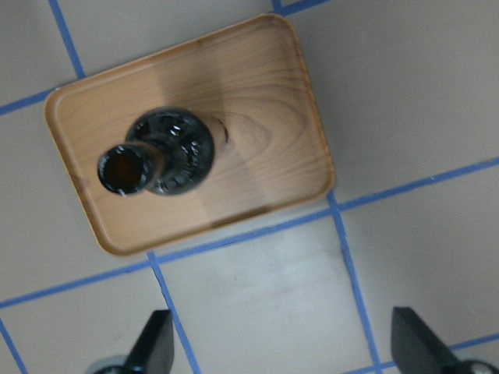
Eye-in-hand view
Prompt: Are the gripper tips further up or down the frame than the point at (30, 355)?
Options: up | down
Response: up

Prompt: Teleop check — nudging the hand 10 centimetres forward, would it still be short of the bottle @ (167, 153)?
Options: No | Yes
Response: No

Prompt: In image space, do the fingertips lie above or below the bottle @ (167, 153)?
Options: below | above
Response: below

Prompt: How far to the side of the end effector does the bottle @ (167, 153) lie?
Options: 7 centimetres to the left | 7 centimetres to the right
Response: 7 centimetres to the left

